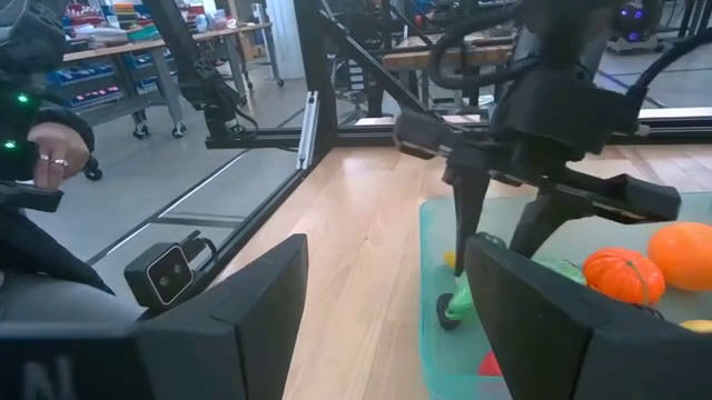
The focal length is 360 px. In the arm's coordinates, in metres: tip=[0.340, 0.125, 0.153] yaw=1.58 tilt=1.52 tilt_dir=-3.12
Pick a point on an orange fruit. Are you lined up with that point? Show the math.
Orange fruit: at (681, 253)
Where the gripper would land if lowered vertically: below the picture
Error right in the picture: about 0.225 m
Error up in the picture: about 0.140 m
Picture right, in the arm's axes = (cos(yaw), sin(yaw)) = (cos(1.58), sin(1.58)) = (-0.009, 1.000)
Picture up, in the arm's axes = (-sin(yaw), cos(yaw)) = (-1.000, -0.009)
Move = error right * picture right + error up * picture up = 0.225 * (-0.009, 1.000) + 0.140 * (-1.000, -0.009) = (-0.142, 0.224) m
Goal = tip + move = (0.340, 0.125) + (-0.142, 0.224) = (0.198, 0.349) m
Distance to move = sqrt((-0.142)^2 + 0.224^2) = 0.265 m
Lined up (within 0.02 m)? 0.265 >= 0.02, so no
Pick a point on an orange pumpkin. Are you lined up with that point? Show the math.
Orange pumpkin: at (622, 276)
Where the gripper would land if lowered vertically: below the picture
Error right in the picture: about 0.176 m
Error up in the picture: about 0.130 m
Picture right, in the arm's axes = (cos(yaw), sin(yaw)) = (cos(1.58), sin(1.58)) = (-0.009, 1.000)
Picture up, in the arm's axes = (-sin(yaw), cos(yaw)) = (-1.000, -0.009)
Move = error right * picture right + error up * picture up = 0.176 * (-0.009, 1.000) + 0.130 * (-1.000, -0.009) = (-0.132, 0.175) m
Goal = tip + move = (0.340, 0.125) + (-0.132, 0.175) = (0.208, 0.300) m
Distance to move = sqrt((-0.132)^2 + 0.175^2) = 0.219 m
Lined up (within 0.02 m)? 0.219 >= 0.02, so no
